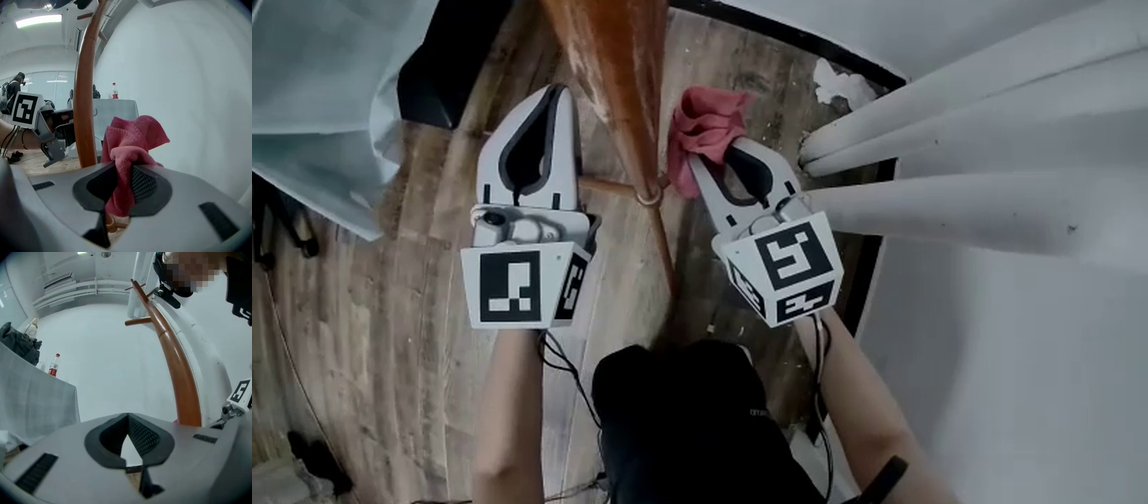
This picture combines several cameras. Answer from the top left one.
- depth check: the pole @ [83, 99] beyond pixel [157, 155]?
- nope
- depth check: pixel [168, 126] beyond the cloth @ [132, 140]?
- yep
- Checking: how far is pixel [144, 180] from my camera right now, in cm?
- That's 6.3 centimetres.
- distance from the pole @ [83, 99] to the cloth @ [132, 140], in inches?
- Straight line: 4.2 inches.
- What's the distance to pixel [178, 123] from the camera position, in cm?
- It's 38.2 centimetres away.
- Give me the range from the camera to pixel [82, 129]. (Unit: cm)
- Approximately 11.7 centimetres.
